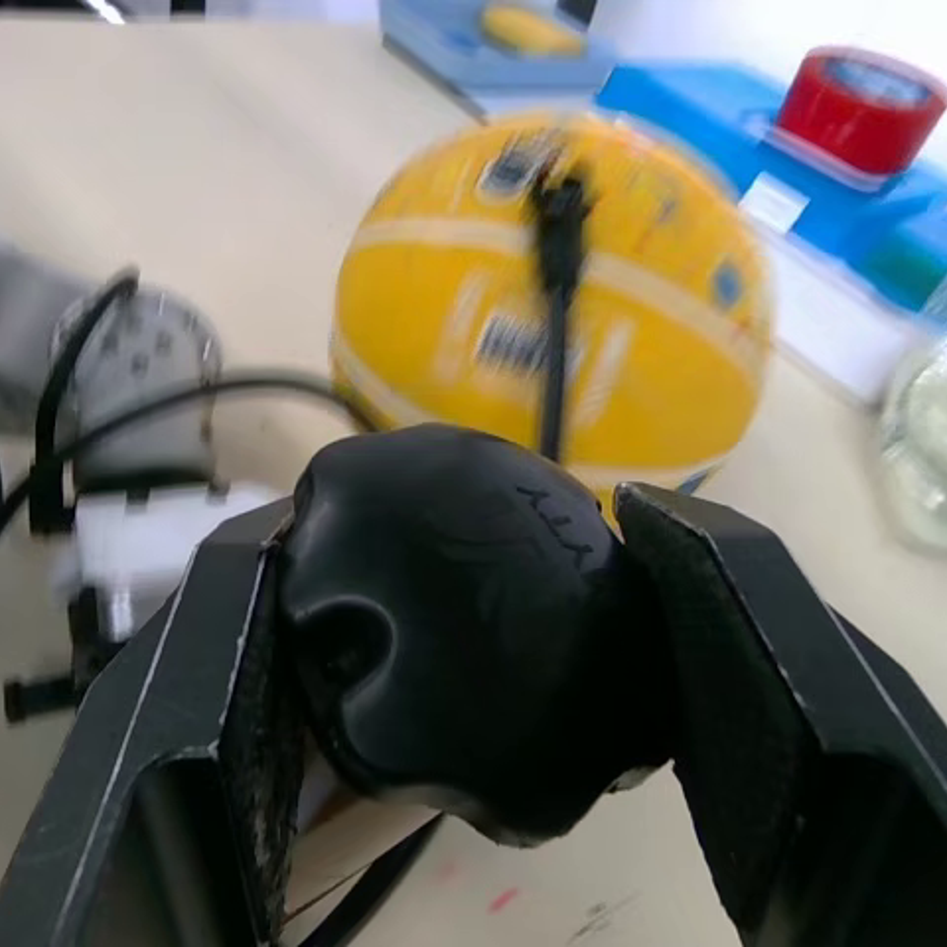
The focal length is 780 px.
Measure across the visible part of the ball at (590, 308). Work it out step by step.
True span ≈ 14.5 cm
Edge pixels: (362, 223), (763, 373)
Apparent span = √((763 - 362)² + (373 - 223)²) = 428 px
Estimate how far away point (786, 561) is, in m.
0.07
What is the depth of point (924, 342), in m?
0.42
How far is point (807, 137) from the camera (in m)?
0.51
